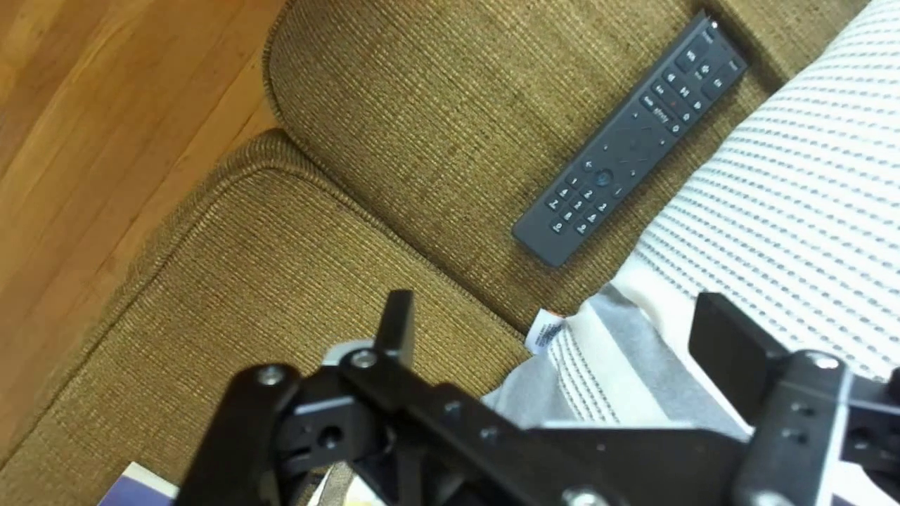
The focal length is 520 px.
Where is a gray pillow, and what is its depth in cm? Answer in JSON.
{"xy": [808, 190], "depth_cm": 25.1}
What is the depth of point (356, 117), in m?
0.348
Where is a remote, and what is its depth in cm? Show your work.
Location: (633, 137)
Edge pixels: (533, 253), (727, 36)
Size in pixels = √((727 − 533)² + (253 − 36)²) = 291 px
Real size ≈ 17.6 cm
Distance from the camera = focal length × real size / size in pixels = 520 × 17.6 / 291 = 31.5 cm
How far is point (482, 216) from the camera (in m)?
0.364
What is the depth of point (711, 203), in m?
0.299
